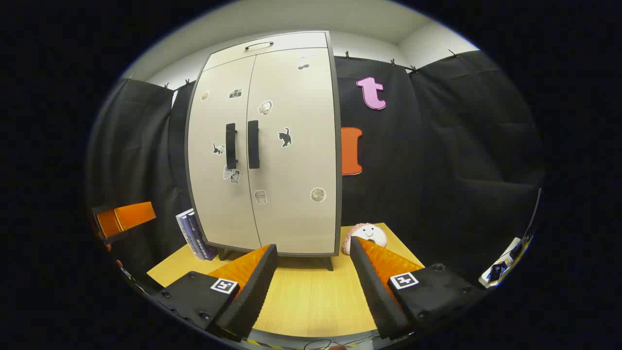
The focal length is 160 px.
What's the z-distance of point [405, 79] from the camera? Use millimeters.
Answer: Around 746 mm.
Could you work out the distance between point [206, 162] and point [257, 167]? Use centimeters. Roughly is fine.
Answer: About 22 cm, straight-line.
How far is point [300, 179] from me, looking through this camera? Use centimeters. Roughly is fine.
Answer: I'd say 44 cm.
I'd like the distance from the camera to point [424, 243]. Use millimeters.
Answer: Its depth is about 813 mm.
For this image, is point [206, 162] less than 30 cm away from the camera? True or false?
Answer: False.
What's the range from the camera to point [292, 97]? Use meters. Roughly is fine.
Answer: Approximately 0.39 m.
